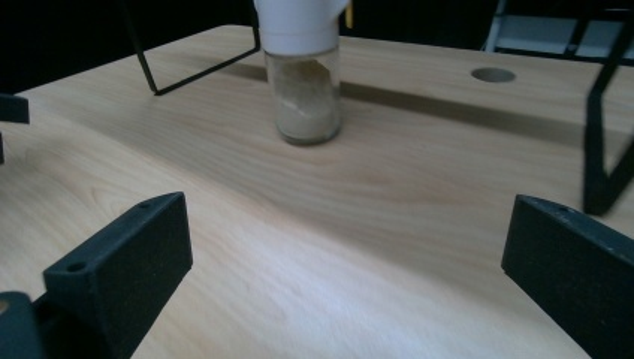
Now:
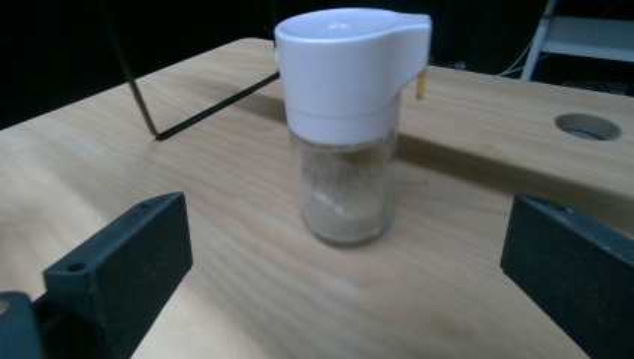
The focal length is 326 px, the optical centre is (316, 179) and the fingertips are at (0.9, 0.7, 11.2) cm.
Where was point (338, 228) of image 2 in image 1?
[301, 126]
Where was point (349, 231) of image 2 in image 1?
[308, 128]
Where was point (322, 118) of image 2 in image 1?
[285, 35]
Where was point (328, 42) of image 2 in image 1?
out of view
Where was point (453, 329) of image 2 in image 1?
[379, 181]
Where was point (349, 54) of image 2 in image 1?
out of view
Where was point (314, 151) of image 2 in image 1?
[282, 63]
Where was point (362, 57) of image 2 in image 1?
out of view
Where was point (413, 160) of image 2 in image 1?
[360, 98]
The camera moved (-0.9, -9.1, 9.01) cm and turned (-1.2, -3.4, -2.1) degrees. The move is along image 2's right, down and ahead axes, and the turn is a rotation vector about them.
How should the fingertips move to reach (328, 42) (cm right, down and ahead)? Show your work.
Match in image 1: out of view, so can't triangulate
Depth by eye ≈ 15.9 cm
Right of the camera = (x - centre x) · depth / focal length = (328 - 316) · 15.9 / 326 = 0.6 cm
Down from the camera = (y - centre y) · depth / focal length = (42 - 179) · 15.9 / 326 = -6.7 cm
From the fingertips = (right, down, depth) - fingertips = (0.6, -6.7, 15.9) - (0.9, 0.7, 11.2) = (-0.3, -7.4, 4.7) cm
Between the fingers? no
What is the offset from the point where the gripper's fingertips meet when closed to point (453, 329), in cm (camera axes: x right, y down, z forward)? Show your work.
Match in image 1: (379, 181)
Lens distortion: small
Corrected for the turn = (379, 181) rotated by (1.2, 3.4, 2.1) degrees = (399, 177)
Parallax in y = 177 - 329 = -152 px
Pixels from centre = 177 - 179 = -2 px
Depth = (focal length · move down - pixels from centre · move ahead) / parallax = (326 · (-9.1) - (-2) · 9.01) / (-152) = (-2966.6 - (-18.02)) / (-152) = -2948.58 / (-152) = 19.4 cm
Right of the camera = (x - centre x) · depth / focal length = (453 - 316) · 19.4 / 326 = 8.2 cm
Down from the camera = (y - centre y) · depth / focal length = (329 - 179) · 19.4 / 326 = 8.9 cm
From the fingertips = (right, down, depth) - fingertips = (8.2, 8.9, 19.4) - (0.9, 0.7, 11.2) = (7.3, 8.2, 8.2) cm
Between the fingers? no
